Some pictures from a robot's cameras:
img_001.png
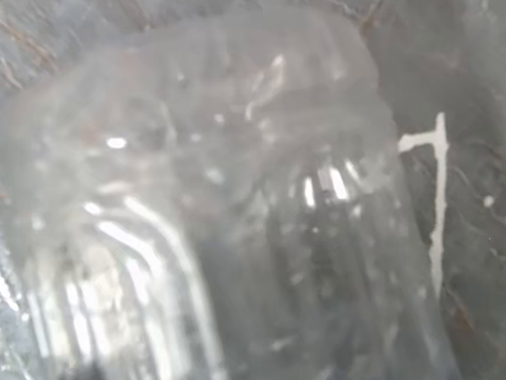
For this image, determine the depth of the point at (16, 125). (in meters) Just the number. 0.127
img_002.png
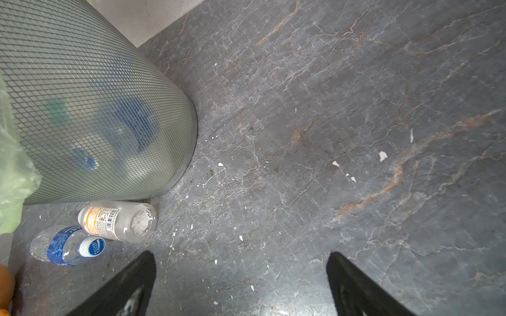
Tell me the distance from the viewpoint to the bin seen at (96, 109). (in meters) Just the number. 0.173
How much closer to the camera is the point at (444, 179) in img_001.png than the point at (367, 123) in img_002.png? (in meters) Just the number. 0.096
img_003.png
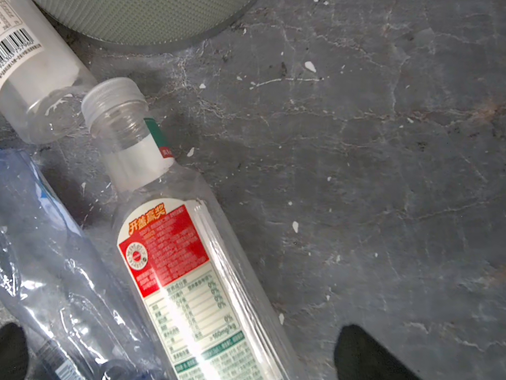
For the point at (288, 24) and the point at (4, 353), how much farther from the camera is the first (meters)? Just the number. 0.162
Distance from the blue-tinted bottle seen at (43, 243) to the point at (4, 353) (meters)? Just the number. 0.109
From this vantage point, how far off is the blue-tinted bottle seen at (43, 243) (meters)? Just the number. 0.168
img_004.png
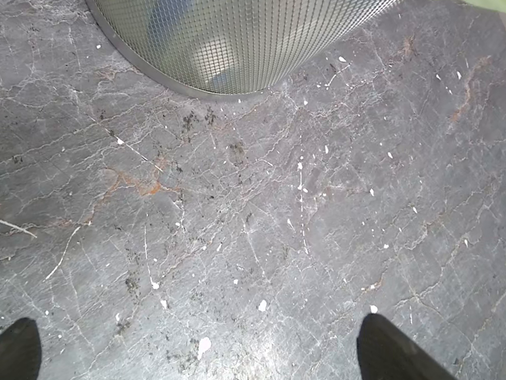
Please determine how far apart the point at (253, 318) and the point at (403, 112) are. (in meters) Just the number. 0.274
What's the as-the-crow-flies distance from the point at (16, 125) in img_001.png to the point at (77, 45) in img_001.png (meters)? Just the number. 0.023
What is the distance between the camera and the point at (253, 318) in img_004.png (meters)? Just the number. 0.258
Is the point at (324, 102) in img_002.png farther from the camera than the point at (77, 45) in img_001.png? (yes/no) Yes.
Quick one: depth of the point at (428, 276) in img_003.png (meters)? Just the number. 0.251
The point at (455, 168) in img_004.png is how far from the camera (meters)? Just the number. 0.426
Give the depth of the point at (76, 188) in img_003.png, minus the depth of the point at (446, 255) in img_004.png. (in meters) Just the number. -0.173
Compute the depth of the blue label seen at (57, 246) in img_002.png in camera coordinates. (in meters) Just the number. 0.306
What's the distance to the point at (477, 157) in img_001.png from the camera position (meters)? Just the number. 0.112
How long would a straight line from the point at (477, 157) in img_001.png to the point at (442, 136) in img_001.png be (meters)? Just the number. 0.009
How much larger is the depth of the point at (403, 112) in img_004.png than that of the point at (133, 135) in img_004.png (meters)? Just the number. 0.169
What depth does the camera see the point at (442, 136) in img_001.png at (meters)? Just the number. 0.113
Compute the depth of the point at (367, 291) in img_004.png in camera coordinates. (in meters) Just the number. 0.321
